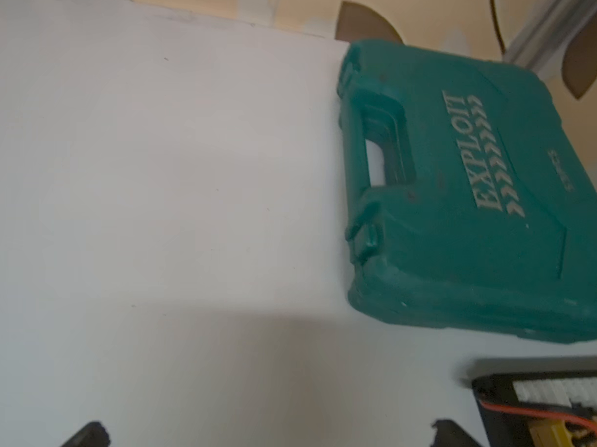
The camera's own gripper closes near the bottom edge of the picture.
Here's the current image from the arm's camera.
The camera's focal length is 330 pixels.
Measure the sideways offset of the teal tool case at <500, 197> from the jaws. (in cm) No need to be exact.

16 centimetres to the right.

In the end effector frame, what up/down move lines me up with the teal tool case at <500, 197>? (in cm) No need to be exact.

2 centimetres up.

Project the fingertip-to-teal tool case at <500, 197> vector onto the approach axis: how long is it? (in cm) No need to be exact.

16 centimetres.

